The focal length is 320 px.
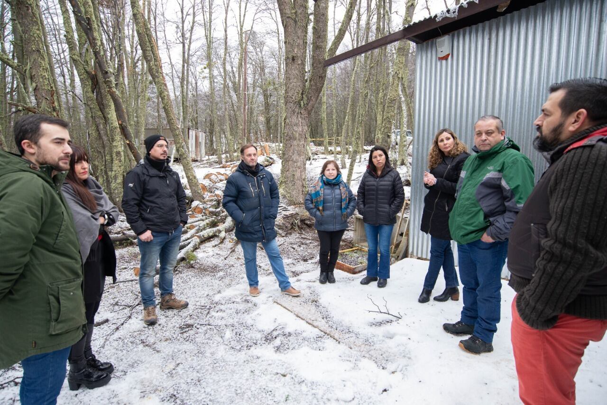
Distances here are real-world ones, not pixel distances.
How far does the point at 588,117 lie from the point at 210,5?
22994mm

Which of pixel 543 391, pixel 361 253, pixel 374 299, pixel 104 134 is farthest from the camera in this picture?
pixel 104 134

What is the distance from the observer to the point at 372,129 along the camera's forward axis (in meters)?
30.9

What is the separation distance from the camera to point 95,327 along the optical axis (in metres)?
3.52

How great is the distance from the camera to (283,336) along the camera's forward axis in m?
3.24

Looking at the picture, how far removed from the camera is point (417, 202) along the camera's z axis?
5.22 metres

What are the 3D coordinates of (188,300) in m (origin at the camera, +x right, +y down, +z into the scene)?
(-1.47, 1.25, 4.15)

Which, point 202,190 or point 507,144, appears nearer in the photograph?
point 507,144

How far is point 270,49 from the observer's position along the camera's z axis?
2689 cm

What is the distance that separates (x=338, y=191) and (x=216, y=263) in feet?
8.35

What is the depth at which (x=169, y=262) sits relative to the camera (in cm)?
379

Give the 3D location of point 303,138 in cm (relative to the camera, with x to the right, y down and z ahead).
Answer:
(1, -152, 775)

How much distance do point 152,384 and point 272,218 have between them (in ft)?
7.10

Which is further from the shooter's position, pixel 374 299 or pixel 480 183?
pixel 374 299

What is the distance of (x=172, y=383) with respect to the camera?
2.60 meters

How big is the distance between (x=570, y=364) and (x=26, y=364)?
8.75ft

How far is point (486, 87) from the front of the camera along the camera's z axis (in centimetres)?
438

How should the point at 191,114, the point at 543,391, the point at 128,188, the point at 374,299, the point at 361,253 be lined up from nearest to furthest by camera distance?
the point at 543,391 < the point at 128,188 < the point at 374,299 < the point at 361,253 < the point at 191,114

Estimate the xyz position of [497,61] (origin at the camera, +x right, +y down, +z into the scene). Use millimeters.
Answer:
(2542, -1845, 4262)

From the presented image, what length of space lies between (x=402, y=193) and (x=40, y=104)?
612cm

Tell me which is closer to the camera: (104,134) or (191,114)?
(104,134)

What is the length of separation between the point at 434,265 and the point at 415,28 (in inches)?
129

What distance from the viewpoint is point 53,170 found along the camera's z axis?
1.82 meters
